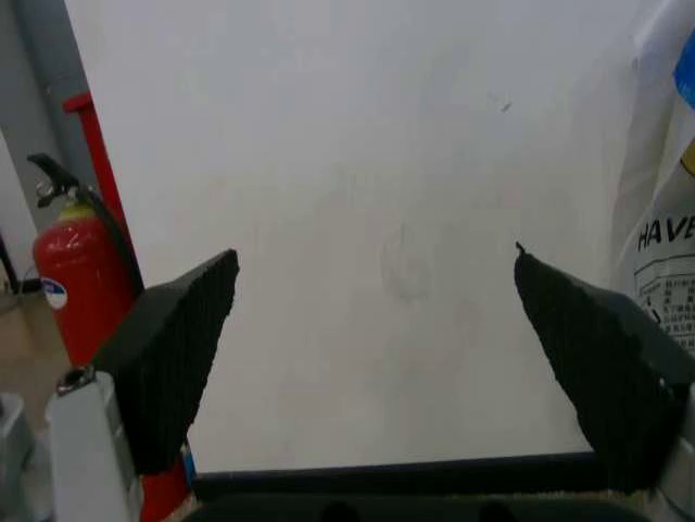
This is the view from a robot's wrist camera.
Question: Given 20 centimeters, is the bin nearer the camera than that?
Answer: No bin in this image.

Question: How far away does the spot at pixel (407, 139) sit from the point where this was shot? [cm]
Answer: Around 42.6 centimeters.

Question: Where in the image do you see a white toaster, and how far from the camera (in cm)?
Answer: Not found.

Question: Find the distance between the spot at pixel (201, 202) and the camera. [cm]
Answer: Around 47.3 centimeters.

